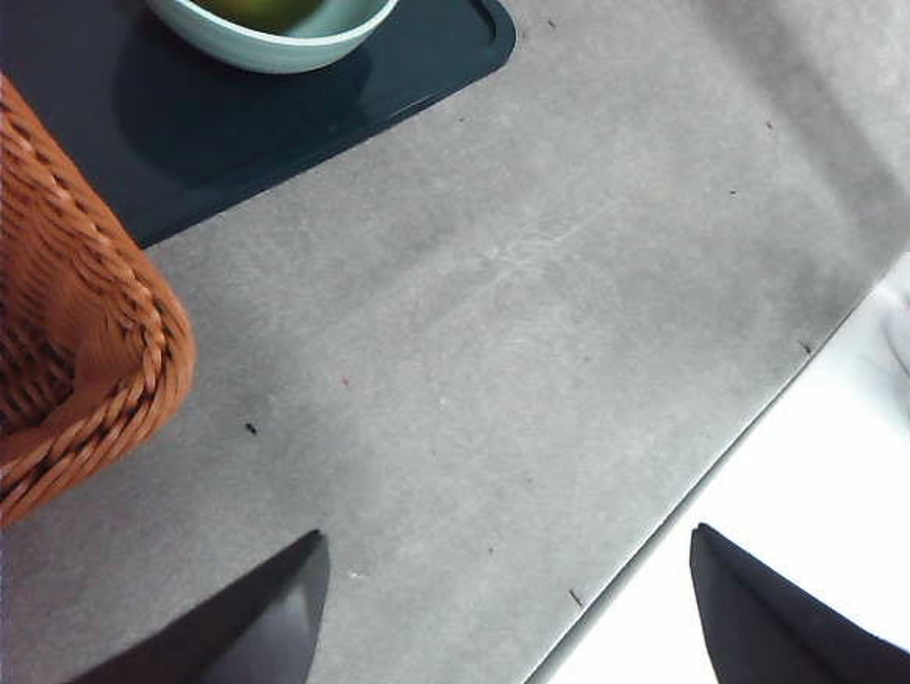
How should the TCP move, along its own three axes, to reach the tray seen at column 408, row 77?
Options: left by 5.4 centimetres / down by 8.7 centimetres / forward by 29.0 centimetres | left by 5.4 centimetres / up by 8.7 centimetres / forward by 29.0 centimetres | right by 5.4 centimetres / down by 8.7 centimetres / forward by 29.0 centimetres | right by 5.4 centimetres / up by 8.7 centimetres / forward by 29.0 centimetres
left by 5.4 centimetres / up by 8.7 centimetres / forward by 29.0 centimetres

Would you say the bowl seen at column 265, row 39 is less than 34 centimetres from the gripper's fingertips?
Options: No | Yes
Yes

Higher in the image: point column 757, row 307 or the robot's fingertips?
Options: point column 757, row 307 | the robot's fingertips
point column 757, row 307

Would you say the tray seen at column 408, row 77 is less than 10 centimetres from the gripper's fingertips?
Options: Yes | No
No

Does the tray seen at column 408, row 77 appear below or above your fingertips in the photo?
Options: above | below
above

